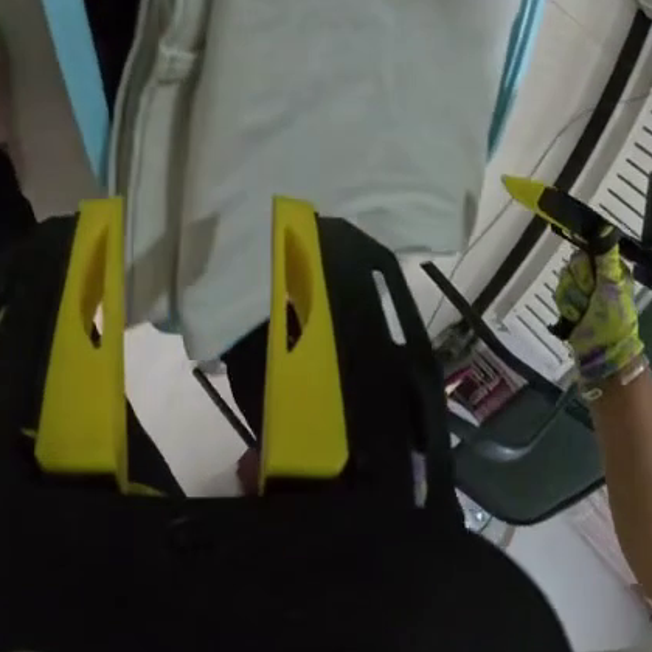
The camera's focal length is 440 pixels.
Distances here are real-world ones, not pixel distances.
How far is it from point <339, 531> over to point <340, 435>?
0.019 m
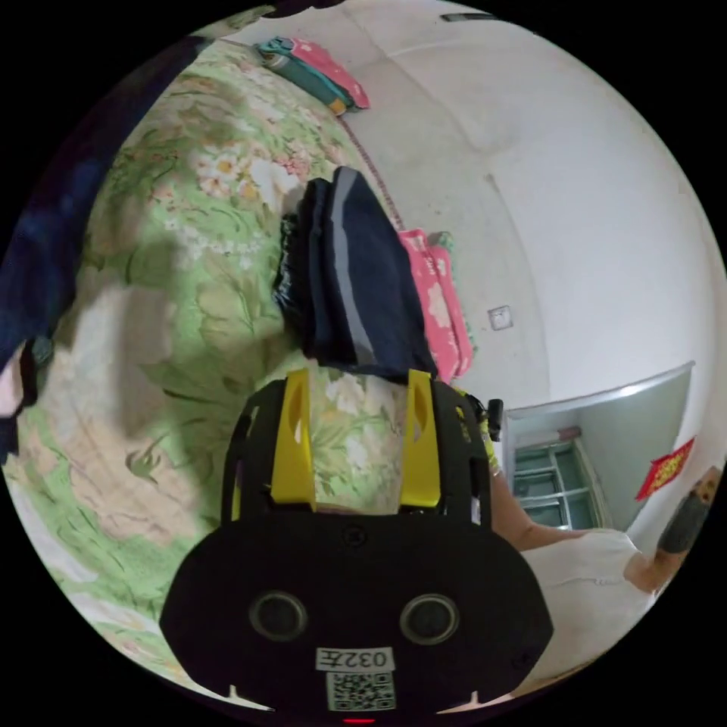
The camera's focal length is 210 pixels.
How far is it from point <528, 378> over to point <242, 382>?
1.059 m
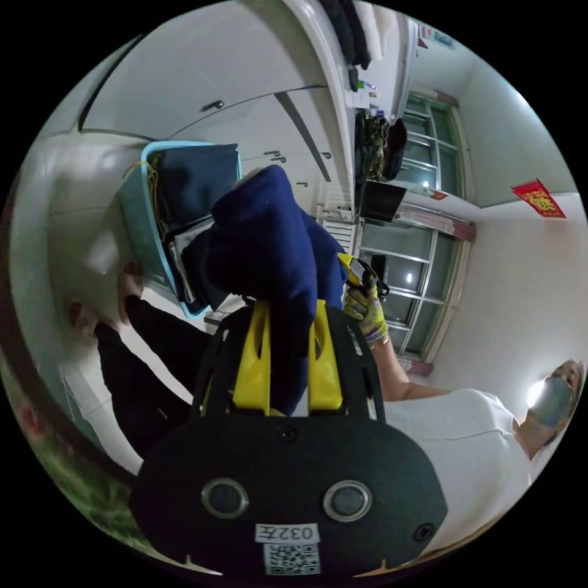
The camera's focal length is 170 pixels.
How far is it from point <367, 370> over to point <343, 403>?
0.021 m
